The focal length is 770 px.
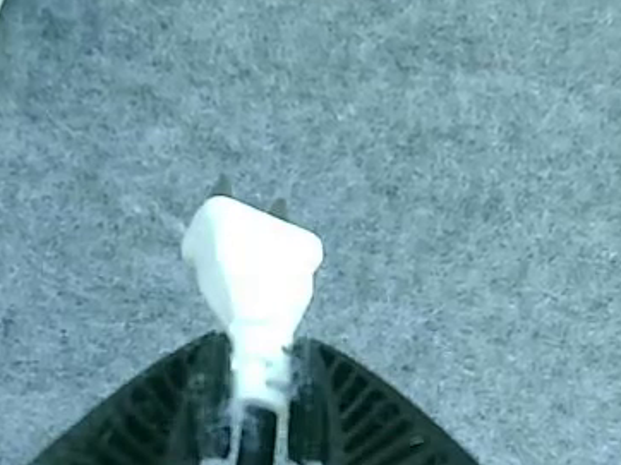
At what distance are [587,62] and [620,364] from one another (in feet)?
0.303

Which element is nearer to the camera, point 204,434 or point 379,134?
point 204,434

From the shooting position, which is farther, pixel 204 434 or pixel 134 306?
pixel 134 306

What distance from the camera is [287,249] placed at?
143mm

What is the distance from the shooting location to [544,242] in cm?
23.0

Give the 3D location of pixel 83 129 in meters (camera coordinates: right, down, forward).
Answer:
(-0.062, -0.028, 0.210)

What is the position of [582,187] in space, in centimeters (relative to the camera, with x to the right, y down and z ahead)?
(8.0, -1.3, 22.8)

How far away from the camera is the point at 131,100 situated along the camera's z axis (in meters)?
0.210

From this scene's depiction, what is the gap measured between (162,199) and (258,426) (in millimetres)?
105

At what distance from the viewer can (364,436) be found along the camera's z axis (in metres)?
0.107

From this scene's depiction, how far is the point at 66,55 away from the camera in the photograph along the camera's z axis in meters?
0.206

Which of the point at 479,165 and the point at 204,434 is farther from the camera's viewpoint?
the point at 479,165

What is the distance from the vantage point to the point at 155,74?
0.210 m

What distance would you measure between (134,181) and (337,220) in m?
0.058

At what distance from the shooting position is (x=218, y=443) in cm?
12.2

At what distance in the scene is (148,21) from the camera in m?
0.207

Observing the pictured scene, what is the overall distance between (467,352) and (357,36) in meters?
0.099
